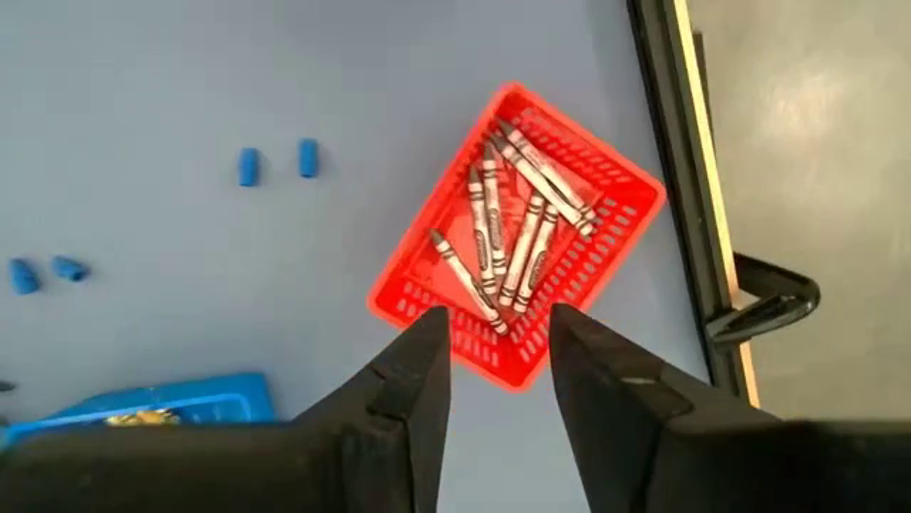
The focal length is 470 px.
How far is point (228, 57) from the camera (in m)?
0.29
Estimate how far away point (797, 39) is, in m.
1.11
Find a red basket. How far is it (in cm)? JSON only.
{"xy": [416, 285], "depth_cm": 32.5}
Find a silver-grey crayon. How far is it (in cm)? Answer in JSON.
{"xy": [517, 137], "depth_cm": 29.5}
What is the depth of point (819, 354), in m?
1.30
